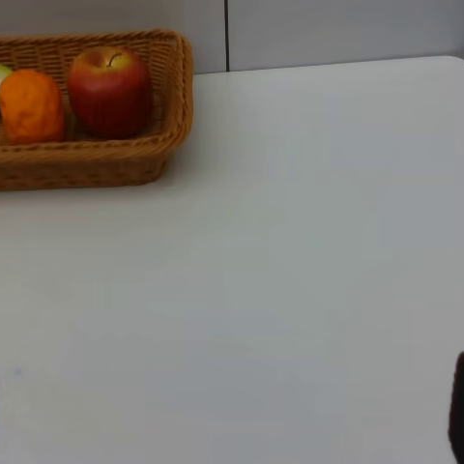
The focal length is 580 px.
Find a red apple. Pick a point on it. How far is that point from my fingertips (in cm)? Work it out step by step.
Where the fingertips would meet: pixel (227, 384), depth ≈ 12.0 cm
Red apple: pixel (108, 79), depth ≈ 53.1 cm
Ahead = object depth − fingertip depth = 53.1 − 12.0 = 41.1 cm
Right of the fingertips ≈ -9.2 cm
Down from the fingertips ≈ -17.2 cm
Straight-line distance = √(ahead² + right² + down²) = √(41.1² + (-9.2)² + (-17.2)²) = 45.5 cm
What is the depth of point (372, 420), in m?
0.38
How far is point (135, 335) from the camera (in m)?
0.44
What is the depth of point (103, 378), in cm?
41.4
